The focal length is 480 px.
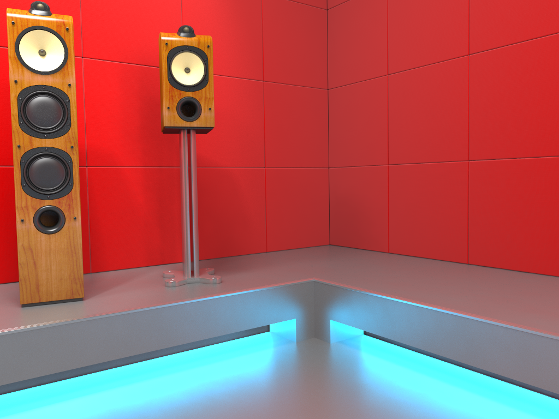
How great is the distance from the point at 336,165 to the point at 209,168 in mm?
864

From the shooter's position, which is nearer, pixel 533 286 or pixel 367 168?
pixel 533 286

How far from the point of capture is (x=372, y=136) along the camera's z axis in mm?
2810

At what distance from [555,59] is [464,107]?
44 centimetres

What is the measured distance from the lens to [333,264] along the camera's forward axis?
2.40m

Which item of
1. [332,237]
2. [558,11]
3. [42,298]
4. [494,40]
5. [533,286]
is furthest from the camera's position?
[332,237]

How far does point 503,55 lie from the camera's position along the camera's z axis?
7.07 feet

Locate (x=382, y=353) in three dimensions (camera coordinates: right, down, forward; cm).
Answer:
(39, 55, 186)

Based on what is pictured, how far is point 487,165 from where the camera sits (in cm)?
224

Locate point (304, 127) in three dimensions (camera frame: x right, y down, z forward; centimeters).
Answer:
(15, -50, 299)

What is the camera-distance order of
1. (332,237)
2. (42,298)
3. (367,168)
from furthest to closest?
(332,237) > (367,168) > (42,298)

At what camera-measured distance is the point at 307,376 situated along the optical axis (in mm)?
1650

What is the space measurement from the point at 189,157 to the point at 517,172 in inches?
56.5

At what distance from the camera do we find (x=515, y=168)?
2.14 meters

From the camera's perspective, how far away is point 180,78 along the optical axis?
1940 mm

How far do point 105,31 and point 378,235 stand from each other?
1788 mm

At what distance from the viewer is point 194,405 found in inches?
57.2

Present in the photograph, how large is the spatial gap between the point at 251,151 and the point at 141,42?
82 centimetres

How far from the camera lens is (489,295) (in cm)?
171

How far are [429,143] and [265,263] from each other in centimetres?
104

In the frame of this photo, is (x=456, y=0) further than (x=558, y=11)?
Yes

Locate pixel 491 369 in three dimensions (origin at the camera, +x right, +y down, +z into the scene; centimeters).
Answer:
(62, 47, 141)

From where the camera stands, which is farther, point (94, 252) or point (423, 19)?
point (423, 19)
